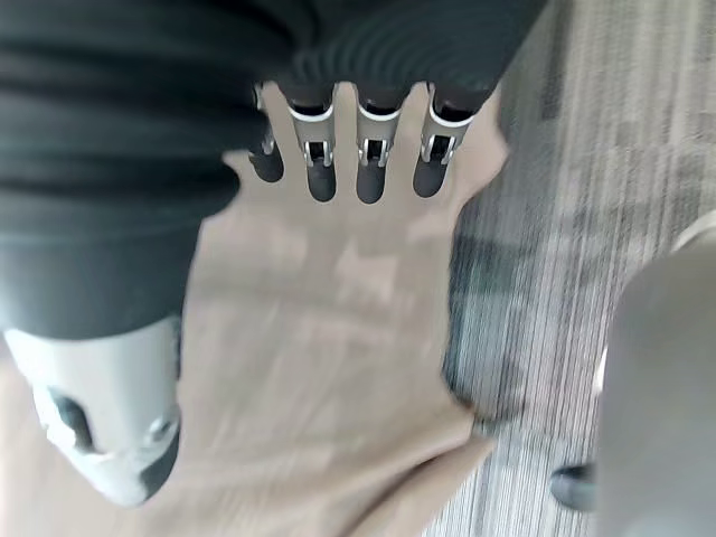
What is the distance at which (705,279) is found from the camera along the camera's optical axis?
6.88 inches

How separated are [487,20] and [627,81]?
0.614m

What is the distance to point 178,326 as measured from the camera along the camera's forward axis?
6.7 centimetres

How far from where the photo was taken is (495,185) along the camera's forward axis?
566 mm

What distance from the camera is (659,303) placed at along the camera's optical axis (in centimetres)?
18.8

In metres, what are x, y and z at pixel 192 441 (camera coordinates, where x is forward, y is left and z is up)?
(0.184, 0.085, -0.087)

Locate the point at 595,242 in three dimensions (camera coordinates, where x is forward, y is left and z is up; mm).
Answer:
(496, -363, 59)

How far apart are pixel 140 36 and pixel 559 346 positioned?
602 millimetres

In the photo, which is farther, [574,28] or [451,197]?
[574,28]

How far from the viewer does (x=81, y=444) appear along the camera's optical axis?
0.063m

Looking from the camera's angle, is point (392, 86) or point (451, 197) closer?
point (392, 86)

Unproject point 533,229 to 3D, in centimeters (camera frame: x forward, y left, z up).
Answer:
(53.8, -29.3, 8.3)

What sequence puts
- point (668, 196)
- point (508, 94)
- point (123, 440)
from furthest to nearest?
point (508, 94) > point (668, 196) > point (123, 440)

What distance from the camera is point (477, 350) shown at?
0.574 metres

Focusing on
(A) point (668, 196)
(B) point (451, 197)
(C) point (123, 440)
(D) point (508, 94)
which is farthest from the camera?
(D) point (508, 94)

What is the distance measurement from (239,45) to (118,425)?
69 millimetres

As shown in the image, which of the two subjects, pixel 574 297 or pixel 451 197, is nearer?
pixel 451 197

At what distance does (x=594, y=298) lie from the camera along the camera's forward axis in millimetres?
495

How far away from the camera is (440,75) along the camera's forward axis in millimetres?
74

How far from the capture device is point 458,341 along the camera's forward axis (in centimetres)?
58.9

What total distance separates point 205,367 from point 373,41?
0.179m

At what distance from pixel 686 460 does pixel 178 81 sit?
0.842ft

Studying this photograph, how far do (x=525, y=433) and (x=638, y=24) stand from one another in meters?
0.633
